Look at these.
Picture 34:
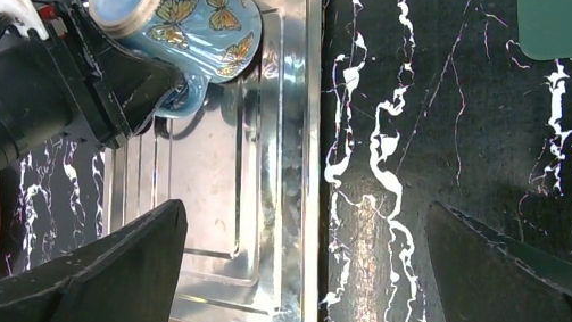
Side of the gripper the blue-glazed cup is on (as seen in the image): left
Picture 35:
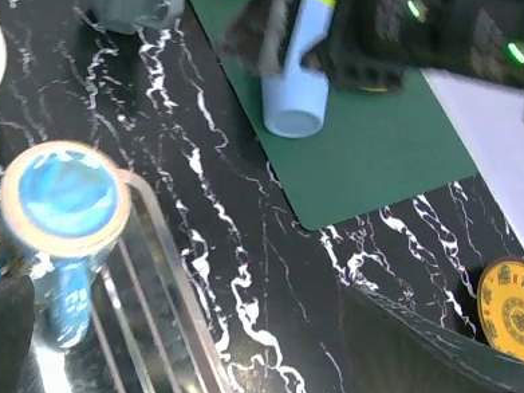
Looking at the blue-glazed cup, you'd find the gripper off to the right in this shot.
